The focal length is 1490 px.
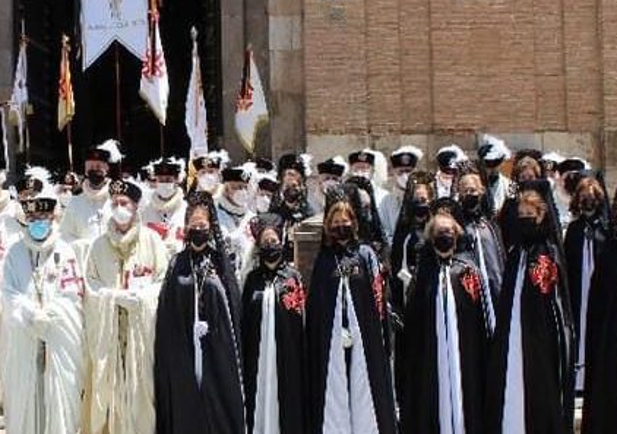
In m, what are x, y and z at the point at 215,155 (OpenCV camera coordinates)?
(-0.88, -0.58, 14.15)

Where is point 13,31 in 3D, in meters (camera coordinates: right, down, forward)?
(-3.46, -2.18, 17.34)

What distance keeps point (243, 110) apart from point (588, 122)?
12.8 ft

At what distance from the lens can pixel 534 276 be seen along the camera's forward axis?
9.95 m

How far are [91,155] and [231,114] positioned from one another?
5819 millimetres

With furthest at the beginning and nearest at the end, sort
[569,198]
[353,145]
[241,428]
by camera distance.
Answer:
[353,145] > [569,198] > [241,428]

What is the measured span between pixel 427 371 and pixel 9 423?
2.82 meters

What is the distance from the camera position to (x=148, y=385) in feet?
32.7

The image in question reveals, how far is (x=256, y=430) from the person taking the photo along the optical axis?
9675 millimetres

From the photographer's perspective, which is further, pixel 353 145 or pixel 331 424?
pixel 353 145

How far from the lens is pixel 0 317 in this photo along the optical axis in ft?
33.8

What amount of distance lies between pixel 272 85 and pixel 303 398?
7.29m

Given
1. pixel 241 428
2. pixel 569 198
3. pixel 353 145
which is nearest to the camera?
pixel 241 428

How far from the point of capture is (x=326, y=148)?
16.2 metres

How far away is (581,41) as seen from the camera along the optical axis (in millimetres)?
16811

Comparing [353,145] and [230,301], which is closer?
[230,301]

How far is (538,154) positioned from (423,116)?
11.7 feet

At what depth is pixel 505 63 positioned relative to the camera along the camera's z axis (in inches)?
658

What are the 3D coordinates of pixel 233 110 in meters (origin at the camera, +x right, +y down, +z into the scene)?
(-0.86, -1.22, 17.05)

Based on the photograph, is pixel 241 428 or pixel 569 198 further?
pixel 569 198

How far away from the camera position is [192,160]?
1470 centimetres

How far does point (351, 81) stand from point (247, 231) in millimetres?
5661

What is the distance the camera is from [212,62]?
17.7 metres
